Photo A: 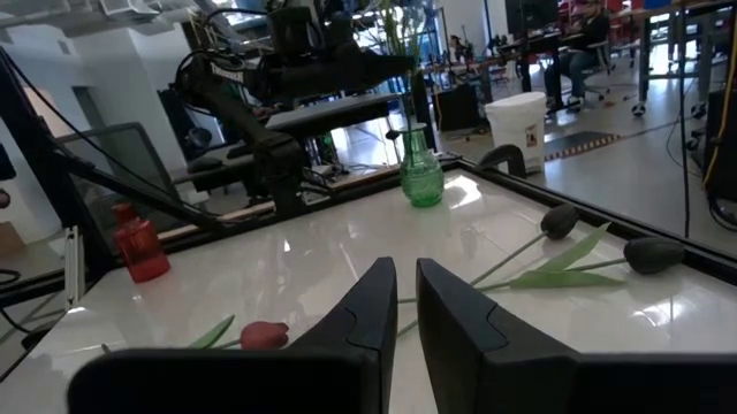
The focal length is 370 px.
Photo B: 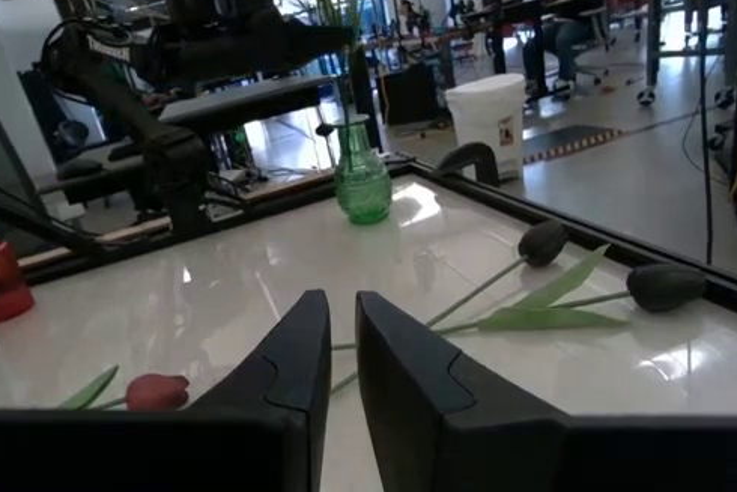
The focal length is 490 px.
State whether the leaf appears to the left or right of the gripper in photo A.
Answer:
Right
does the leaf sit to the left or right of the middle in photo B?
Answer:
Right
